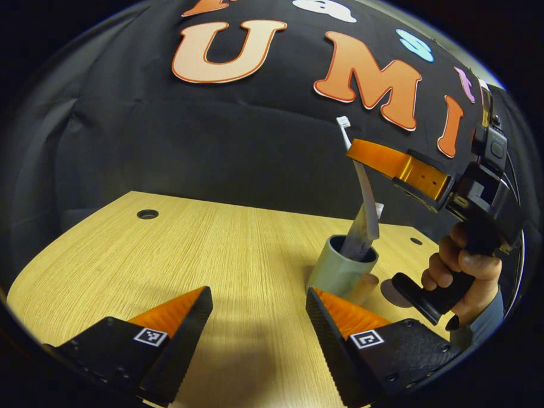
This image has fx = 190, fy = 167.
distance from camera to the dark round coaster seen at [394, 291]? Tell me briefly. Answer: Somewhere near 10.9 inches.
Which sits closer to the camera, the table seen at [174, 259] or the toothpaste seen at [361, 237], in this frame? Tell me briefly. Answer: Pretty sure it's the toothpaste.
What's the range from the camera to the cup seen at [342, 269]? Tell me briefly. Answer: The camera is 8.5 inches from the cup seen at [342, 269].
